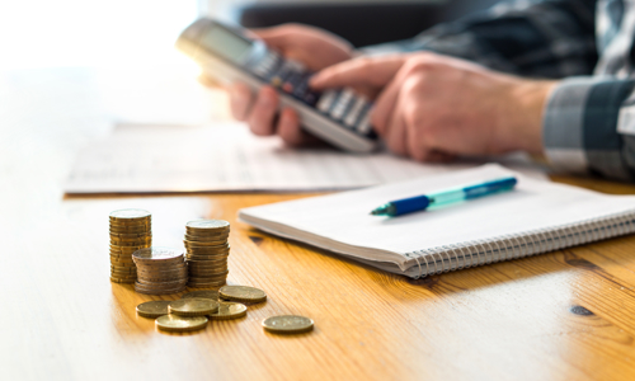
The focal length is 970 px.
By real-world size, the winner out of the calculator at pixel x=283, y=76 and the white paper document at pixel x=225, y=161 is the white paper document.
In the comparison between the gold coin at pixel x=287, y=324 and the calculator at pixel x=283, y=76, the closer to the camera is the gold coin.
The distance between the lens and the pile of coin at pixel x=127, y=241 is 44.5 centimeters.
The longest side of the gold coin at pixel x=287, y=324 is approximately 2.1 centimeters.
Measured end to end, the pile of coin at pixel x=127, y=241 is approximately 3.4 centimeters.
Seen from the camera, the blue pen at pixel x=443, y=197 lies at a depth of 53.2 centimeters.
The white paper document at pixel x=225, y=161 lies at roughly 68.9 centimeters from the camera.
